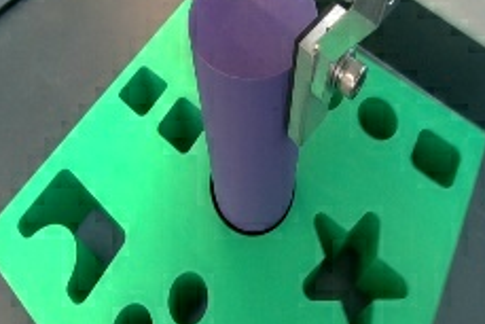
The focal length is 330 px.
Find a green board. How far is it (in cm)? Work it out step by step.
Location: (388, 174)
Edge pixels: (36, 172), (438, 298)
Size in pixels = sqrt((438 - 36)^2 + (298 - 172)^2) = 421 px
Actual size ≈ 24.6 cm
Depth = focal length * actual size / size in pixels = 330 * 24.6 / 421 = 19.3 cm
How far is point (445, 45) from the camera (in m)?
0.263
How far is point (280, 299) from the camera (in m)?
0.177
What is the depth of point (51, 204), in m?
0.218
